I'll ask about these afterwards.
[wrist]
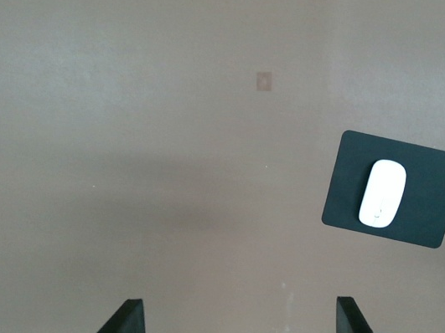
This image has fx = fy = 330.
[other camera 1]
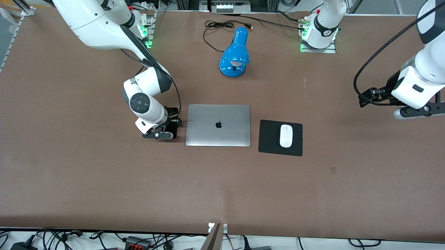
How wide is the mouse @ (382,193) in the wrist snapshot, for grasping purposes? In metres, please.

0.057 metres

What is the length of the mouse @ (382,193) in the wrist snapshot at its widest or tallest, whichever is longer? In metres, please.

0.112 metres

